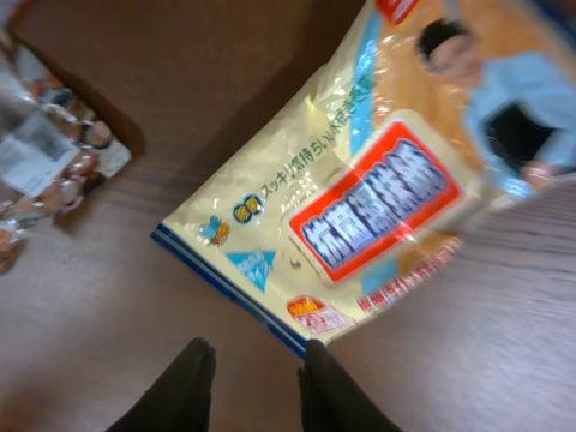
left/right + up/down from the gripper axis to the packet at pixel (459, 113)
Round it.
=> Right 8 cm, then up 5 cm.
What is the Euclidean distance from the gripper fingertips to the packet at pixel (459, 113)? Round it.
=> 12 cm.
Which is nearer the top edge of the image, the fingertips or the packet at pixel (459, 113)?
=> The packet at pixel (459, 113).
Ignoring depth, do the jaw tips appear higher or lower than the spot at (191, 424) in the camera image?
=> Higher.
